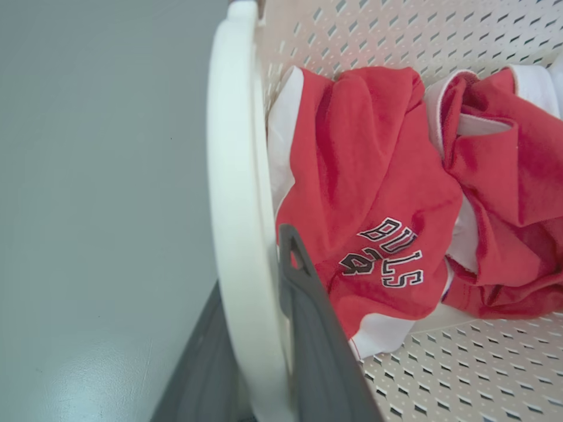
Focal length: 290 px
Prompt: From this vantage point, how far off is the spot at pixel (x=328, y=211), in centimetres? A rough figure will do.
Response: 14 centimetres

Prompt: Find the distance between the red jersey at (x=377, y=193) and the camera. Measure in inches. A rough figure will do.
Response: 6 inches

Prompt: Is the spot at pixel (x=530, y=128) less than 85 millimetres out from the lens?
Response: nope

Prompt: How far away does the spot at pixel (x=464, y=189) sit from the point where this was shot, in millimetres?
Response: 171 millimetres

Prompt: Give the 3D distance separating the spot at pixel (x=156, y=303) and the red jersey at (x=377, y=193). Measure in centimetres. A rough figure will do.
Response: 18 centimetres

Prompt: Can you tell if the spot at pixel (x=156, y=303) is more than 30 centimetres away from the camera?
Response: nope

